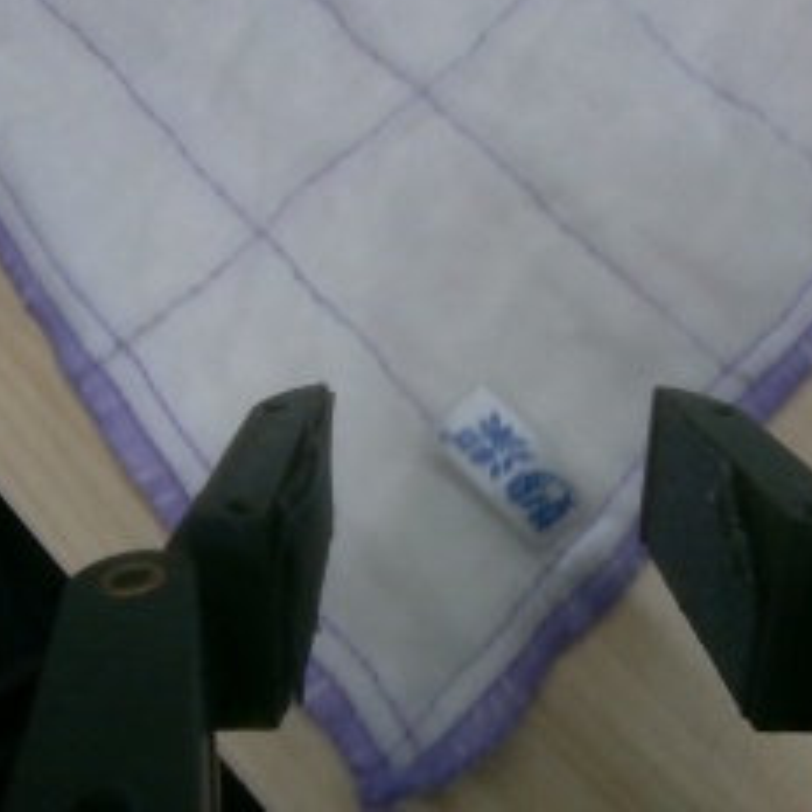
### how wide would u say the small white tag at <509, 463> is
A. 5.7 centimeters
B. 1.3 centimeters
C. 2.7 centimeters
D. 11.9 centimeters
B

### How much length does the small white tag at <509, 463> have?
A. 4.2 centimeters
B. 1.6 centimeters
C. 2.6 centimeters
C

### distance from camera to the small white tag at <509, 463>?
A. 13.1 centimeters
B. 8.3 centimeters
A

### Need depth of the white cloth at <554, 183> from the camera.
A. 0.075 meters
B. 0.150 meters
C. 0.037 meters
B

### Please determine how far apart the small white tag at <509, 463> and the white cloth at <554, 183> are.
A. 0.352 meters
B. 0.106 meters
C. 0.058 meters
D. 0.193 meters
C

